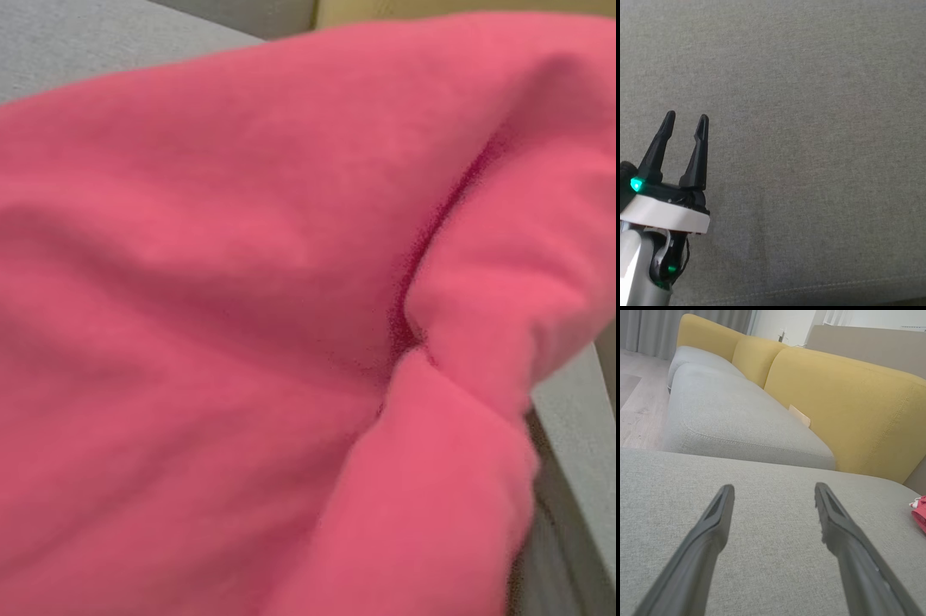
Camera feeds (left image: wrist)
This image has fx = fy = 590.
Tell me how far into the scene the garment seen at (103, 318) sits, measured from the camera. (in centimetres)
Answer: 11.0 cm
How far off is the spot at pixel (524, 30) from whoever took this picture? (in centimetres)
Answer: 8.5 cm
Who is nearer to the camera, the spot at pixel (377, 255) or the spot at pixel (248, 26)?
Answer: the spot at pixel (377, 255)
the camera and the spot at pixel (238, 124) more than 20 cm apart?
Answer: no
